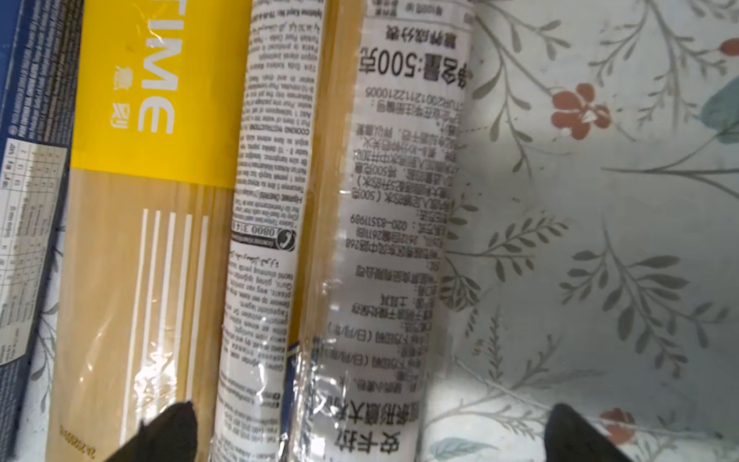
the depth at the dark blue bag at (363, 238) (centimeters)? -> Depth: 11.9 centimeters.
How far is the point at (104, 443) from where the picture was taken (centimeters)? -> Approximately 14.1 centimeters.
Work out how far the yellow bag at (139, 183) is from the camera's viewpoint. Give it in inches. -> Around 5.3 inches.
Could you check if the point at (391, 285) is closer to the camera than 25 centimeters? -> yes
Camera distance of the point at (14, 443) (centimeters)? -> About 19.3 centimeters from the camera.
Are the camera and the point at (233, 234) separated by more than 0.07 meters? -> yes
